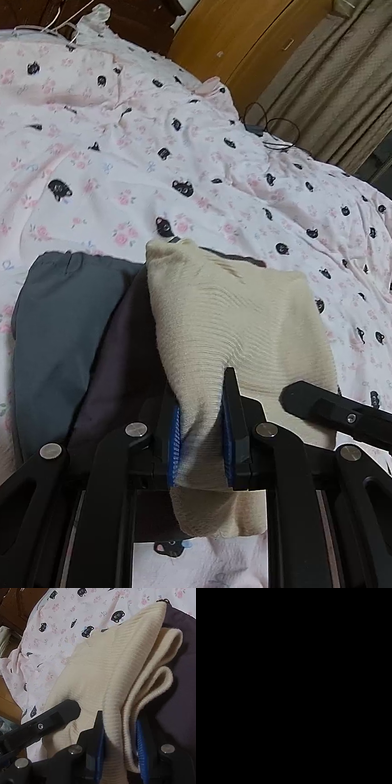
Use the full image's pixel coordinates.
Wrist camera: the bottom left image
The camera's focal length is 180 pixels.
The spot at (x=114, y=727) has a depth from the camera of 9.8cm.
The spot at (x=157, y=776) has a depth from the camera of 6.5cm.
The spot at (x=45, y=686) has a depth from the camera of 38.8cm.
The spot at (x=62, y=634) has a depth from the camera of 52.8cm.
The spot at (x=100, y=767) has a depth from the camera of 7.7cm.
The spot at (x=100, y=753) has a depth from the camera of 8.2cm.
